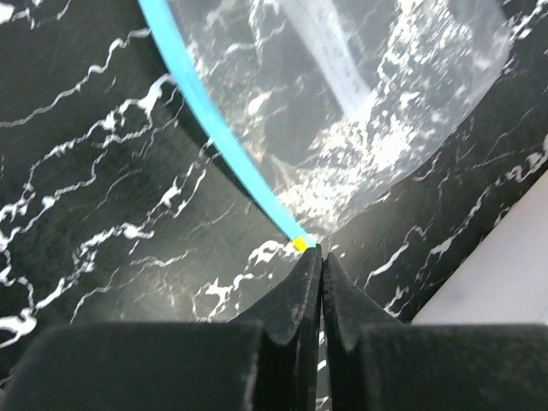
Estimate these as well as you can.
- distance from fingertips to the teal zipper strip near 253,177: 6.1 in.
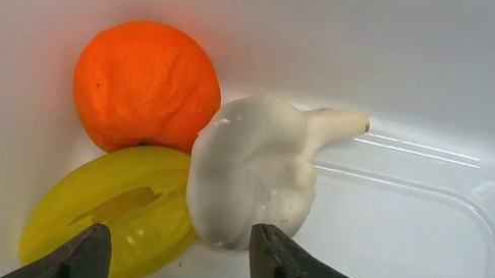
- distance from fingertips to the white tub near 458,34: 5.5 in.
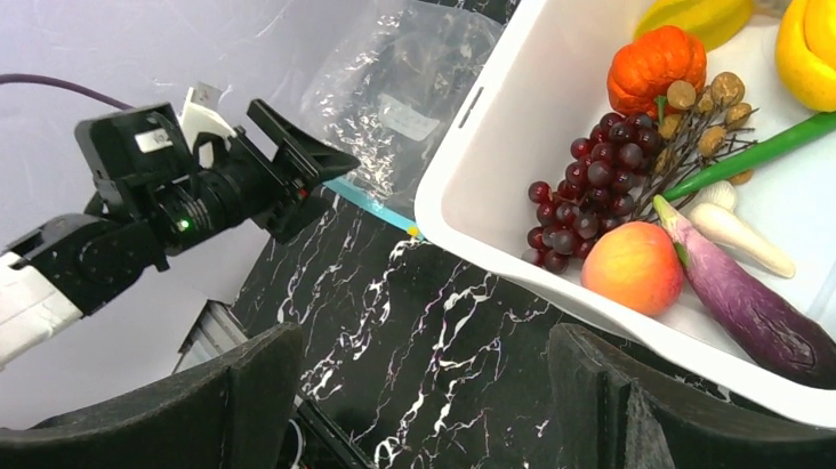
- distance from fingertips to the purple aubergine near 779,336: 10.8 in.
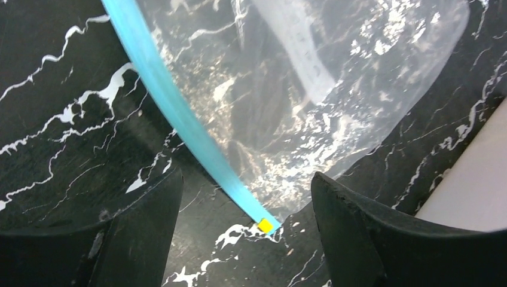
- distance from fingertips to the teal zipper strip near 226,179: 1.8 in.
